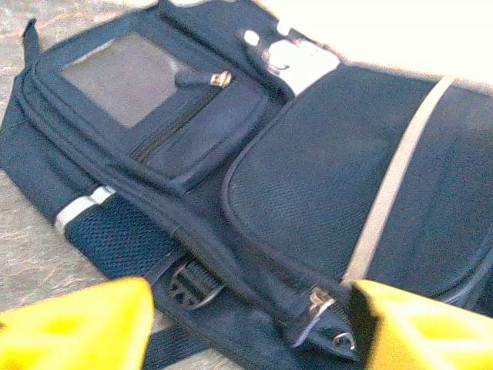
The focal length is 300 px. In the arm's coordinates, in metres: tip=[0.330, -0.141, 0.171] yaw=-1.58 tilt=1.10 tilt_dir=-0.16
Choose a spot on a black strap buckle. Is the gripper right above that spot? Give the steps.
Black strap buckle: pixel (194, 287)
Going straight down, the gripper lands at: (190, 357)
Error right in the image ≈ -0.005 m
Error up in the image ≈ 0.040 m
Image right, in the arm's axes = (cos(yaw), sin(yaw)) = (cos(-1.58), sin(-1.58)) = (-0.009, -1.000)
Image up, in the arm's axes = (-sin(yaw), cos(yaw)) = (1.000, -0.009)
Move = error right · image right + error up · image up = -0.005 · (-0.009, -1.000) + 0.040 · (1.000, -0.009) = (0.040, 0.005) m
New position = tip + move = (0.330, -0.141) + (0.040, 0.005) = (0.370, -0.136) m
Distance to move = √(0.040² + 0.005²) = 0.040 m
Lined up (within 0.02 m)? 0.040 ≥ 0.02, so no
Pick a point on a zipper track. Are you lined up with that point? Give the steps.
Zipper track: pixel (141, 154)
Going straight down, the gripper lands at: (190, 357)
Error right in the image ≈ -0.055 m
Error up in the image ≈ 0.115 m
Image right, in the arm's axes = (cos(yaw), sin(yaw)) = (cos(-1.58), sin(-1.58)) = (-0.009, -1.000)
Image up, in the arm's axes = (-sin(yaw), cos(yaw)) = (1.000, -0.009)
Move = error right · image right + error up · image up = -0.055 · (-0.009, -1.000) + 0.115 · (1.000, -0.009) = (0.115, 0.054) m
New position = tip + move = (0.330, -0.141) + (0.115, 0.054) = (0.445, -0.087) m
Distance to move = √(0.115² + 0.054²) = 0.127 m
Lined up (within 0.02 m)? 0.127 ≥ 0.02, so no
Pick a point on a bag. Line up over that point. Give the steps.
Bag: pixel (208, 186)
Going straight down, the gripper lands at: (190, 357)
Error right in the image ≈ -0.006 m (measured in the arm's xy plane; from this camera angle, the point appears right of the landing spot)
Error up in the image ≈ 0.100 m
Image right, in the arm's axes = (cos(yaw), sin(yaw)) = (cos(-1.58), sin(-1.58)) = (-0.009, -1.000)
Image up, in the arm's axes = (-sin(yaw), cos(yaw)) = (1.000, -0.009)
Move = error right · image right + error up · image up = -0.006 · (-0.009, -1.000) + 0.100 · (1.000, -0.009) = (0.100, 0.005) m
New position = tip + move = (0.330, -0.141) + (0.100, 0.005) = (0.430, -0.136) m
Distance to move = √(0.100² + 0.005²) = 0.100 m
Lined up already (within 0.02 m)? 0.100 ≥ 0.02, so no
